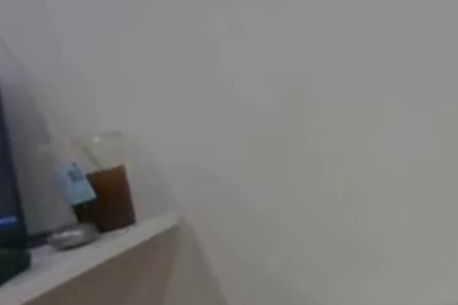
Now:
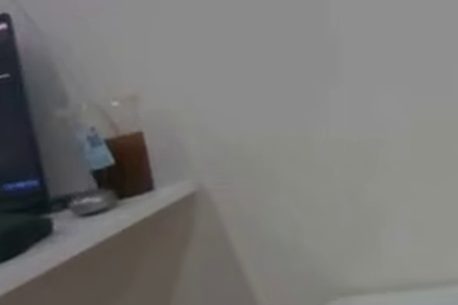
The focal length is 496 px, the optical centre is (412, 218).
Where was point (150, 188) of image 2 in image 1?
[132, 222]
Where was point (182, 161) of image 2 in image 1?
[164, 195]
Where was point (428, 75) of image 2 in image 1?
[406, 106]
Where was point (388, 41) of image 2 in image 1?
[366, 74]
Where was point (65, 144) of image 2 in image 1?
[45, 181]
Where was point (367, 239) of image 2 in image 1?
[349, 268]
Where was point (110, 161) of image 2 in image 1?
[91, 195]
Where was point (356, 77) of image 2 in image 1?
[336, 109]
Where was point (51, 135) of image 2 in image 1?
[31, 172]
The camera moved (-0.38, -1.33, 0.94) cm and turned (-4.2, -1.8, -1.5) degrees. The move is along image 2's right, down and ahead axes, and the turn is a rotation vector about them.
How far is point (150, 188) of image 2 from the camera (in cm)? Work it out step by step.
In image 1: (132, 222)
Lens distortion: small
Corrected for the turn = (132, 222) rotated by (4.2, 1.8, 1.5) degrees = (152, 179)
Shift in y = 179 - 188 = -9 px, too small to triangulate
Estimated depth ≈ 67.5 cm
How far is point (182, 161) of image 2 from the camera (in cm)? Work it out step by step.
In image 1: (164, 195)
Lens distortion: small
Corrected for the turn = (164, 195) rotated by (4.2, 1.8, 1.5) degrees = (183, 153)
Shift in y = 153 - 161 = -8 px, too small to triangulate
Estimated depth ≈ 70.8 cm
